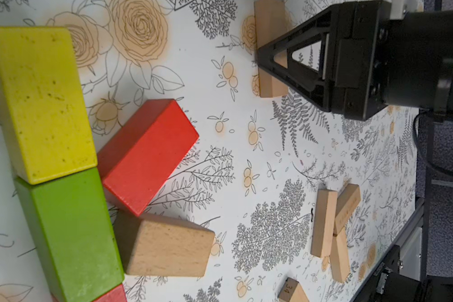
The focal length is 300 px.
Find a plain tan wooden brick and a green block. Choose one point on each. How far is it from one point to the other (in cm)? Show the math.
Plain tan wooden brick: pixel (165, 246), depth ≈ 17.9 cm
Green block: pixel (66, 211), depth ≈ 13.7 cm
Offset in the image plane ≈ 4.5 cm
Depth offset = 17.9 − 13.7 = 4.2 cm
Total distance = √(offset in the image plane² + depth offset²) = √(4.5² + 4.2²) = 6.2 cm
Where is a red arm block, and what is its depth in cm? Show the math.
Location: (140, 156)
Opposite edges: (107, 196), (184, 113)
Size in pixels = √((184 − 107)² + (196 − 113)²) = 113 px
True size ≈ 6.0 cm
Distance = focal length × true size ÷ size in pixels = 300 × 6.0 ÷ 113 = 15.9 cm
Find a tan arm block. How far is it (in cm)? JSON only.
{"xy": [351, 196], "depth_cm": 40.6}
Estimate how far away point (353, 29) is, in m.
0.187
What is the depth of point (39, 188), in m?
0.130
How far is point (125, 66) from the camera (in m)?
0.180
